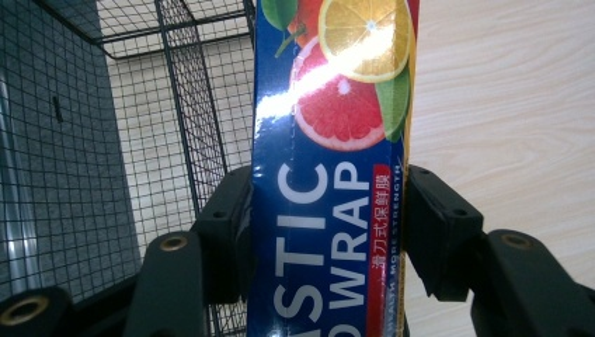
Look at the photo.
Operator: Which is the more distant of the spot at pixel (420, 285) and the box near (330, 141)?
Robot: The spot at pixel (420, 285), by depth.
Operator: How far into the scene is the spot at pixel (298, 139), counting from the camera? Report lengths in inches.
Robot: Roughly 3.3 in.
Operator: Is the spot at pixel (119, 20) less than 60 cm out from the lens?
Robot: yes
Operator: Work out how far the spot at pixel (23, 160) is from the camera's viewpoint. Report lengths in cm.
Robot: Estimated at 97.5 cm.
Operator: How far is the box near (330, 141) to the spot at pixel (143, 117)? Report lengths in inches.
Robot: ~14.1 in
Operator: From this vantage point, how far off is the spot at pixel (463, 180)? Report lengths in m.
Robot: The spot at pixel (463, 180) sits about 0.375 m away.
